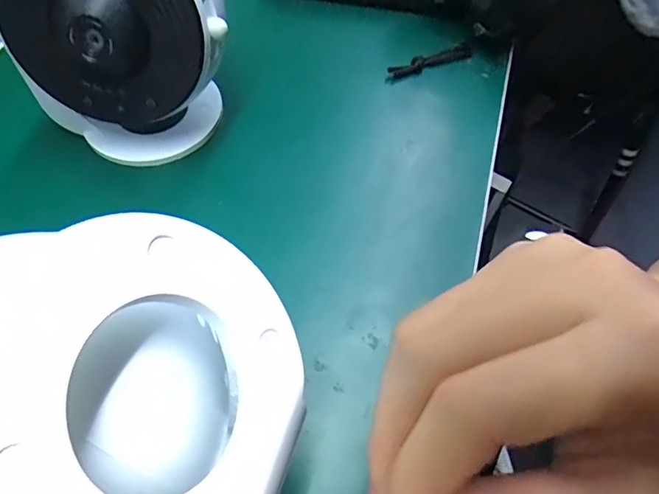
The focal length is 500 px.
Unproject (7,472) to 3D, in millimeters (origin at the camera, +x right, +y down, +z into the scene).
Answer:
(-56, 39, 87)

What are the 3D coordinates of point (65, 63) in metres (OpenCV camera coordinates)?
(-0.132, -0.092, 0.250)

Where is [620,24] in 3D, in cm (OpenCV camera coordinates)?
(38.1, -29.1, 65.3)

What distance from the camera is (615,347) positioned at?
0.093m

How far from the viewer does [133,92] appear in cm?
25.9

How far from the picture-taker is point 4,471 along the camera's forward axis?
0.283ft

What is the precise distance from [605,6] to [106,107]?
0.620 metres

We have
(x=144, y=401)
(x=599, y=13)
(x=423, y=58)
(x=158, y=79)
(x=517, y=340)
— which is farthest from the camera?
(x=599, y=13)

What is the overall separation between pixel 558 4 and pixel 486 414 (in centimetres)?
67.2

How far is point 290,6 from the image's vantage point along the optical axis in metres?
0.374

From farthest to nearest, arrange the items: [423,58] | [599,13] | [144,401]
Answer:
[599,13] > [423,58] > [144,401]

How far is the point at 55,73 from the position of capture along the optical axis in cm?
25.3

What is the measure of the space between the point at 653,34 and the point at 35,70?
741mm

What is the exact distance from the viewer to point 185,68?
0.251m

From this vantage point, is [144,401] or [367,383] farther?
[367,383]

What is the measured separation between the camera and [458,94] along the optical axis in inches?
13.50

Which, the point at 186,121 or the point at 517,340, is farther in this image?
the point at 186,121

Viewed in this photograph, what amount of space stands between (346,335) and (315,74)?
0.200 m

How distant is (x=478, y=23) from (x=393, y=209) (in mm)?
139

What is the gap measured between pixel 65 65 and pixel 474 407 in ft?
0.833

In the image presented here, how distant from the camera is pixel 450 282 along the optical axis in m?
0.385

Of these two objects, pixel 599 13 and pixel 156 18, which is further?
pixel 599 13

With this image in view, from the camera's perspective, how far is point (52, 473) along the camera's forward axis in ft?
0.303
